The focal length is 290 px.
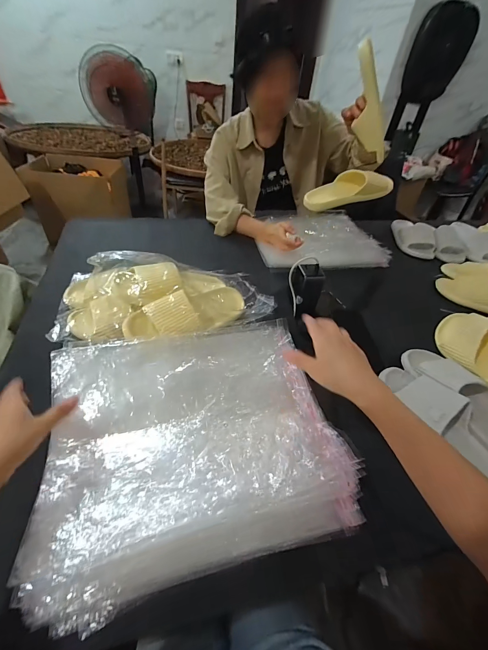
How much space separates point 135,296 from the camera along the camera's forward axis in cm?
55.9

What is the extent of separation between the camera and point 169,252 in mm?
932

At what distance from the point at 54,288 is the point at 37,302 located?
0.191 feet

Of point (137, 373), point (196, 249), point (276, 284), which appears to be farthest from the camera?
point (196, 249)

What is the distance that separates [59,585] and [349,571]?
1091 mm

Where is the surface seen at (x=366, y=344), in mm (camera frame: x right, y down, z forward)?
(251, 40, 586)

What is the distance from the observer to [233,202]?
98.6cm

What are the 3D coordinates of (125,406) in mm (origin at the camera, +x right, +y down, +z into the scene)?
(-178, 123, 429)

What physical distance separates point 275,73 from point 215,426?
1.02m

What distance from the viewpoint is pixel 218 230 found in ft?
3.16

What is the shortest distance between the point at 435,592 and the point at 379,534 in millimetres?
208

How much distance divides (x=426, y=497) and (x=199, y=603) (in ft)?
1.51

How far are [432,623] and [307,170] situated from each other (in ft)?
5.35

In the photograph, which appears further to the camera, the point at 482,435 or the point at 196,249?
the point at 196,249

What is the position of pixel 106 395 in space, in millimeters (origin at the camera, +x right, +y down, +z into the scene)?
(-207, 107, 431)

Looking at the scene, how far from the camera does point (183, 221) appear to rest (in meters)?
0.98

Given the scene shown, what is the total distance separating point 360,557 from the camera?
1.01 metres

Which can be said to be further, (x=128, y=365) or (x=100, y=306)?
(x=100, y=306)

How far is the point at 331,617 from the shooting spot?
35.24 inches

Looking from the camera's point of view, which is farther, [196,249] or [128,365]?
[196,249]

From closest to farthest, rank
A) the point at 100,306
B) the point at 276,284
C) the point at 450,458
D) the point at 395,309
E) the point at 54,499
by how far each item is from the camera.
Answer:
1. the point at 450,458
2. the point at 54,499
3. the point at 100,306
4. the point at 395,309
5. the point at 276,284

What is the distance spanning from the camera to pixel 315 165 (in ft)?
3.70

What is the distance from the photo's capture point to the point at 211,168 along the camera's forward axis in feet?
3.38
